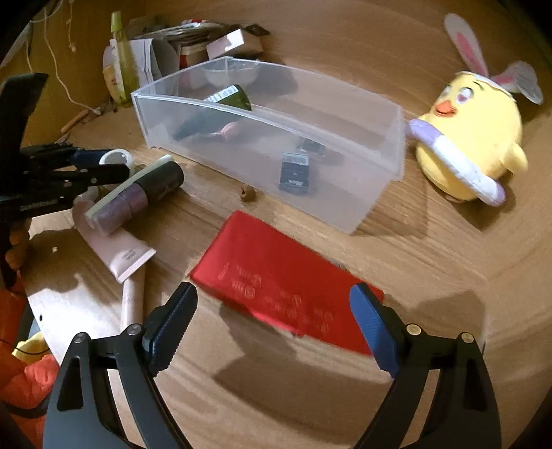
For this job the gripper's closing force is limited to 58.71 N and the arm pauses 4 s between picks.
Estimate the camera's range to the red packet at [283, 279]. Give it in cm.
12.3 cm
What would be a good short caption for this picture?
Gripper over a red object on a cluttered table
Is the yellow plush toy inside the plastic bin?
No, the yellow plush toy is outside the bin, on the table.
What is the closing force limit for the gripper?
58.71 N
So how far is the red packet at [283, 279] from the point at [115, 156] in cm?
20.0 cm
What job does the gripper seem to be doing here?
It seems to be reaching for the red object on the table, perhaps to pick it up.
